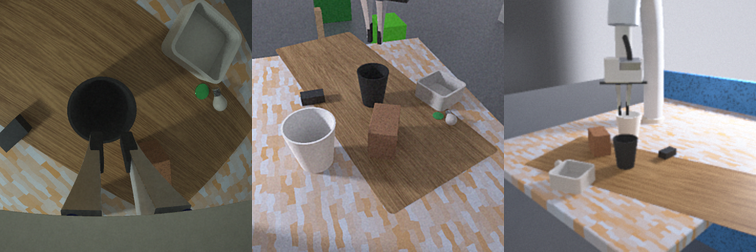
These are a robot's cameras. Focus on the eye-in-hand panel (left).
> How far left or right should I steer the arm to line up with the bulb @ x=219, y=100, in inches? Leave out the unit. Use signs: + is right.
6.9
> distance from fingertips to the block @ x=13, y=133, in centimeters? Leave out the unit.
19.2
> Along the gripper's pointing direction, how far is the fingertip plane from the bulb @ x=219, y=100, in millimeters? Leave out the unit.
134
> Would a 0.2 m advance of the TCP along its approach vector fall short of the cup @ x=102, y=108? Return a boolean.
False
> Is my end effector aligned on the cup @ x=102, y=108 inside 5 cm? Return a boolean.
True
